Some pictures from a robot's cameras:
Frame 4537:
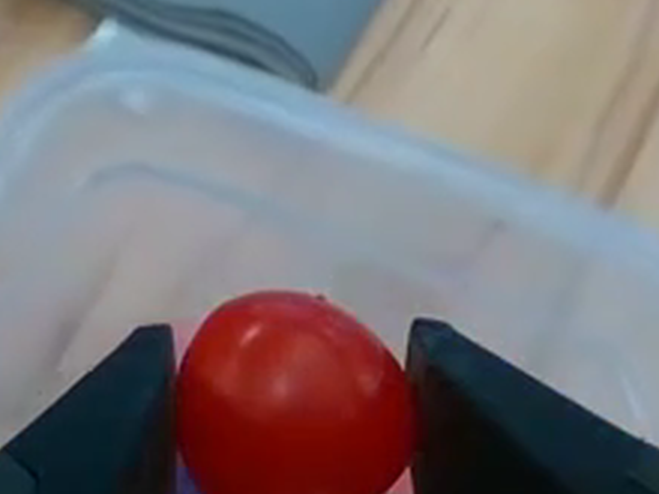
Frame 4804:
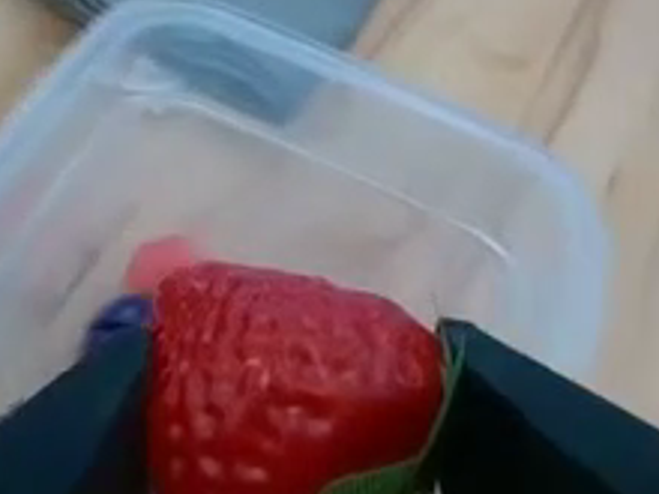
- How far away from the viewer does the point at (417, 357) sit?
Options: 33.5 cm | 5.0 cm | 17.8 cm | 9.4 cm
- 9.4 cm
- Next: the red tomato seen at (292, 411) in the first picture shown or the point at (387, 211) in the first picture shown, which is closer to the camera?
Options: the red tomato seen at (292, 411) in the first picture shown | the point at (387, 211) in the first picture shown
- the red tomato seen at (292, 411) in the first picture shown
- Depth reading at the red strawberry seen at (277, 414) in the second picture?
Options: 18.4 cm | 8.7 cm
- 8.7 cm
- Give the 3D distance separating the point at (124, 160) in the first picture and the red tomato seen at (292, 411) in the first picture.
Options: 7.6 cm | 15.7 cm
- 15.7 cm
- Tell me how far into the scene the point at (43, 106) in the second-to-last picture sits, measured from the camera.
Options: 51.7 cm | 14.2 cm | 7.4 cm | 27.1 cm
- 14.2 cm
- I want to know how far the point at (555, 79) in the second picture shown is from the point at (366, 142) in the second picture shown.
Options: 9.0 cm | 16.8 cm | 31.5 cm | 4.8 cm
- 16.8 cm
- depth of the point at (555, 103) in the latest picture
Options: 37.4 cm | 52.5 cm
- 37.4 cm
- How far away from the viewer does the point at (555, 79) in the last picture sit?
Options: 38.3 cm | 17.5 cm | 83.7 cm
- 38.3 cm
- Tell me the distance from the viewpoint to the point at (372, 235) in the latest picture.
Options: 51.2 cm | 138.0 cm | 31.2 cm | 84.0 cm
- 31.2 cm
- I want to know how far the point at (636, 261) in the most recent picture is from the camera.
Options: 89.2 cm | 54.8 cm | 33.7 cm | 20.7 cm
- 33.7 cm
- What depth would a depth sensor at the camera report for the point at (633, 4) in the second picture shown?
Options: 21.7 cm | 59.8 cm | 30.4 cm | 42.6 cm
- 42.6 cm
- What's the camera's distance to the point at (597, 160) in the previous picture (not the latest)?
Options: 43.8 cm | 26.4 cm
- 26.4 cm
